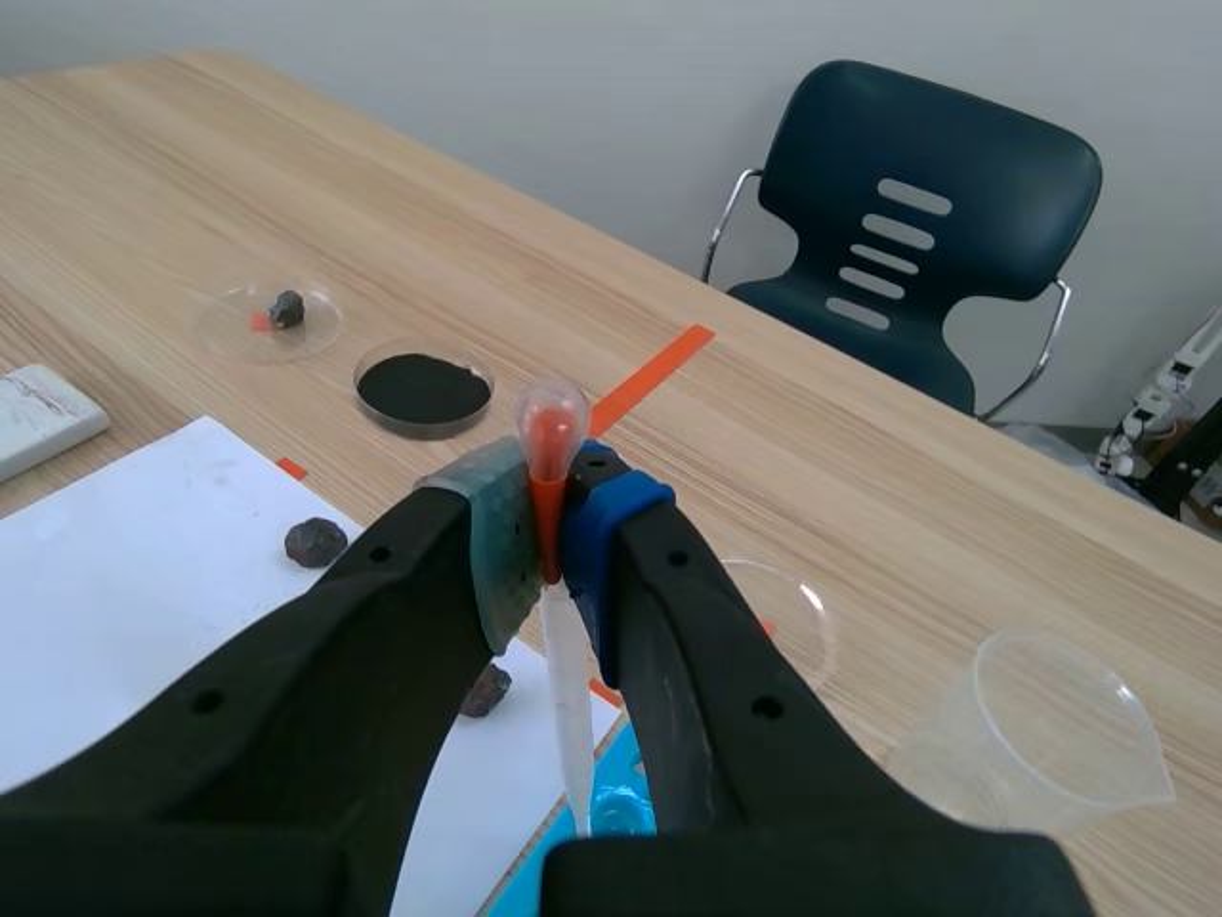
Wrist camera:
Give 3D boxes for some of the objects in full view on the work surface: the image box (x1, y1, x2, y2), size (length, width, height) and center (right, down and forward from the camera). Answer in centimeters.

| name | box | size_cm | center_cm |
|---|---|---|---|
| clear plastic cup | [886, 629, 1174, 833] | [7.6, 7.0, 9.5] | [16.9, 13.1, 31.6] |

